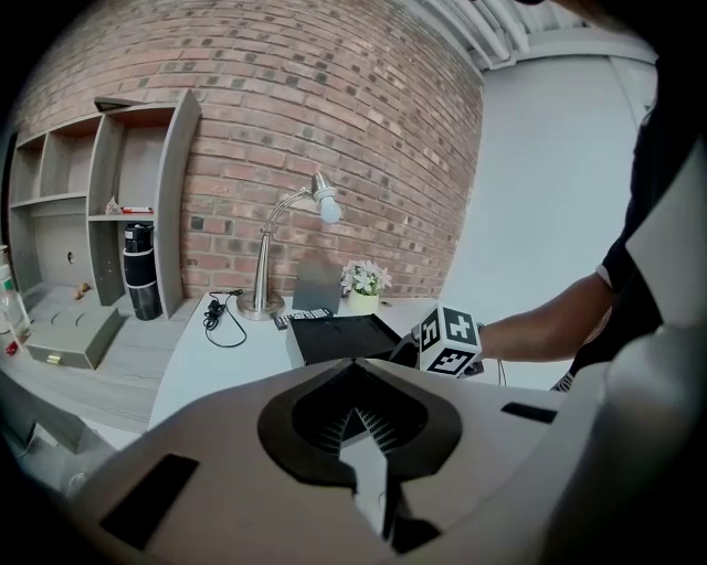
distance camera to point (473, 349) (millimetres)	179
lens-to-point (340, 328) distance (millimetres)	392
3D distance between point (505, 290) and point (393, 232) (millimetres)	735
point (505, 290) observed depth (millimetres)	749
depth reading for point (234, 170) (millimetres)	387
